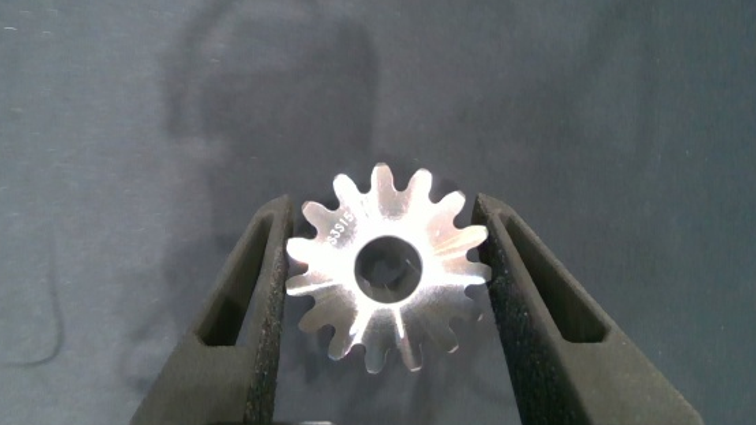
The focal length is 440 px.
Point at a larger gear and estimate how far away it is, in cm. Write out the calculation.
Location: (366, 286)
Opposite edges: (309, 268), (489, 268)
Span in pixels = 489 - 309 = 180 px
True span: about 4.3 cm
Depth = focal length * true span / span in pixels = 440 * 4.3 / 180 = 10.5 cm
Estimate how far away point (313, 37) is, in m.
0.129
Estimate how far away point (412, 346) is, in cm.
10.4
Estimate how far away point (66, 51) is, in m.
0.122
